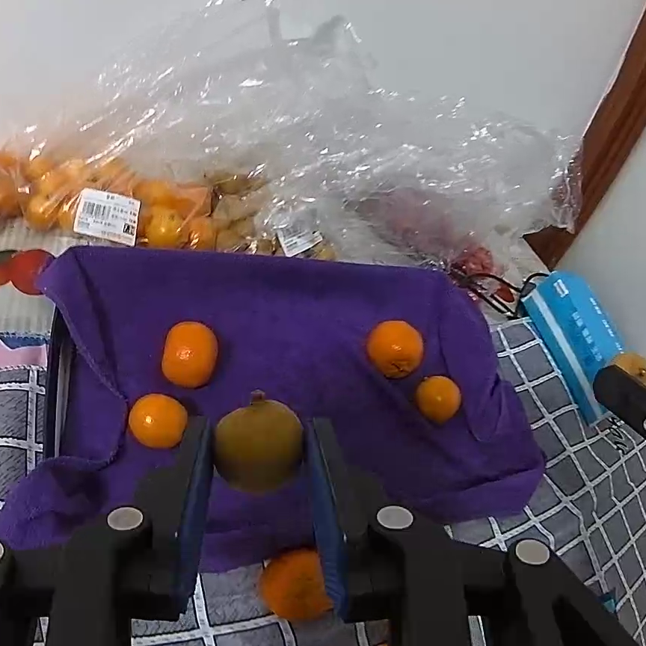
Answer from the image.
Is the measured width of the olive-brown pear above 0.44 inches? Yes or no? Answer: yes
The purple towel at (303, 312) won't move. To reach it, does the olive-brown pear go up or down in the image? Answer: up
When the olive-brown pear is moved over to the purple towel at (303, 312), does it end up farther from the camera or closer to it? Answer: farther
